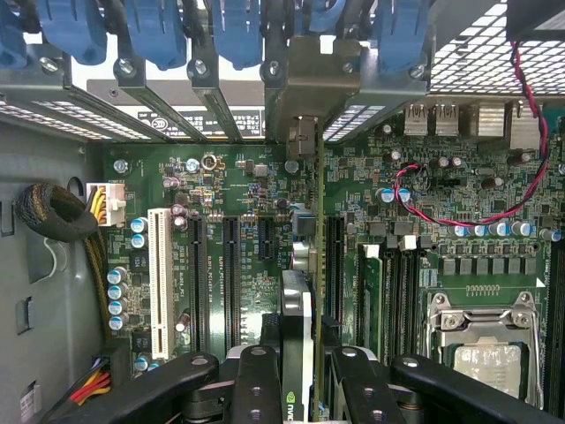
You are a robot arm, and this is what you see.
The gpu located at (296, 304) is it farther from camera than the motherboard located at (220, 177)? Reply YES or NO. NO.
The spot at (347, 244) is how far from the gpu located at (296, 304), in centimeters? About 9.1 centimeters.
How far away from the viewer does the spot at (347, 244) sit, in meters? Maybe 0.211 meters.
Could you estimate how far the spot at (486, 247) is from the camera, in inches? Roughly 8.4 inches from the viewpoint.
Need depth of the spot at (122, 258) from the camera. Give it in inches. It's about 8.1 inches away.
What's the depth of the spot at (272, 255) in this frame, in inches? The depth is 8.2 inches.
